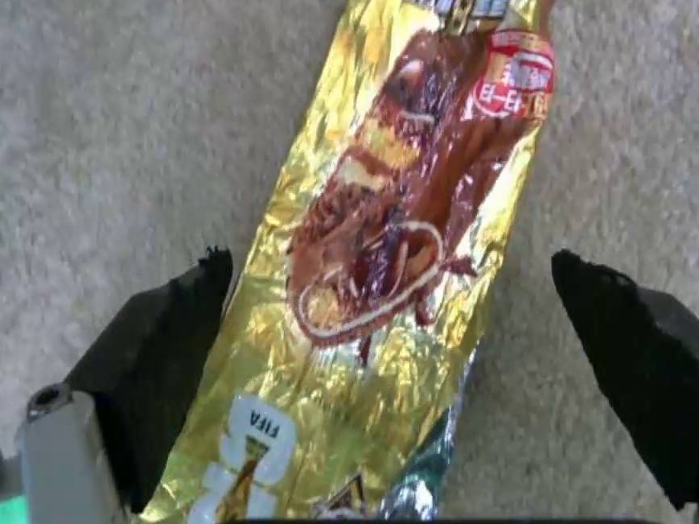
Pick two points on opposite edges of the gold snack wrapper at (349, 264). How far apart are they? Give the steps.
True span ~ 7.0 cm
Edge pixels: (259, 227), (486, 321)
Apparent span = sqrt((486 - 259)**2 + (321 - 227)**2) = 246 px
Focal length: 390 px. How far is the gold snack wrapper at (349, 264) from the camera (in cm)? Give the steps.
Distance from the camera = focal length * true span / apparent span = 390 * 7.0 / 246 = 11.1 cm
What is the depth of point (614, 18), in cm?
13.9
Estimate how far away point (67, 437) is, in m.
0.061
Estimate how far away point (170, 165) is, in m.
0.133
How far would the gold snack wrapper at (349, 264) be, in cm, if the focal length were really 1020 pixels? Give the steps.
Distance from the camera = focal length * true span / apparent span = 1020 * 7.0 / 246 = 29.0 cm
